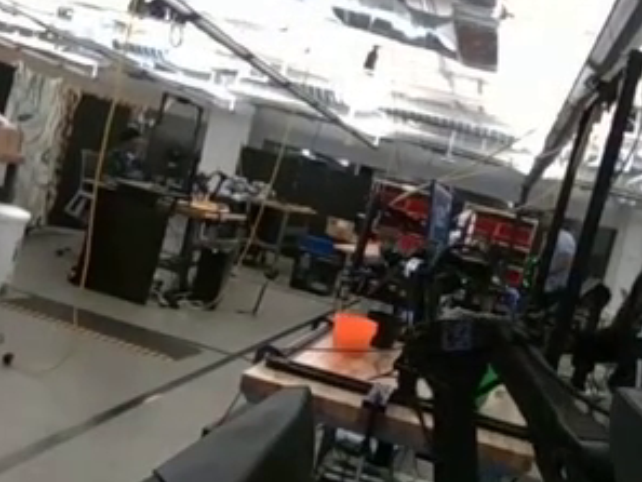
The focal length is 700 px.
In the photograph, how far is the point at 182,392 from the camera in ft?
14.103

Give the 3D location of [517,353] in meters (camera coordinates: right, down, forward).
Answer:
(0.199, 0.113, 0.682)

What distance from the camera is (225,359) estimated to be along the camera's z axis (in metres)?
5.101

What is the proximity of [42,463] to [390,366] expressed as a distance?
1.728m

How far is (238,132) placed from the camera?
6356 mm

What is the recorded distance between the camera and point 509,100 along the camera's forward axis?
5.826m

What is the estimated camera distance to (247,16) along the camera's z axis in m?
6.026

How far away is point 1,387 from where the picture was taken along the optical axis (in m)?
3.780

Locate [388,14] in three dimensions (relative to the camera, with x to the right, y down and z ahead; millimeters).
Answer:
(558, -1809, 5750)

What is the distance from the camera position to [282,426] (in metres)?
0.087

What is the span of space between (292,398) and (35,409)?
3841mm

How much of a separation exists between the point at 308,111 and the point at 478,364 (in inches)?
221.20

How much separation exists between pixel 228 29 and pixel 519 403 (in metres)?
5.857

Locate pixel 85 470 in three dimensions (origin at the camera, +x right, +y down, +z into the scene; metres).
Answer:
(-0.998, 0.984, 3.052)

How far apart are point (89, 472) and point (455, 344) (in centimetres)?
269.0

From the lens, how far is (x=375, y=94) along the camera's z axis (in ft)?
19.797

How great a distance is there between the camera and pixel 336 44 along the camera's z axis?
604.7cm

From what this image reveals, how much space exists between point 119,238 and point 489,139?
318.2cm
